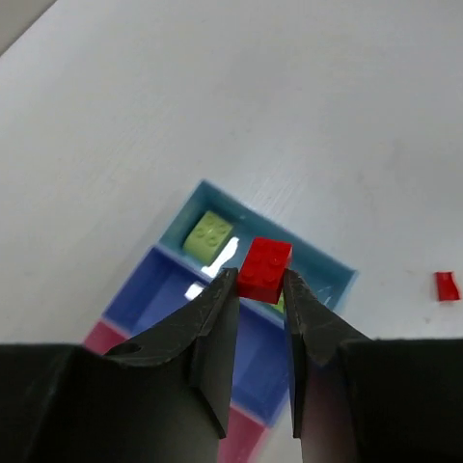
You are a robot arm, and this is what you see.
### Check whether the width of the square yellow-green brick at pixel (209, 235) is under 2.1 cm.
no

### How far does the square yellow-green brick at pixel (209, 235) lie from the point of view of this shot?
0.382 m

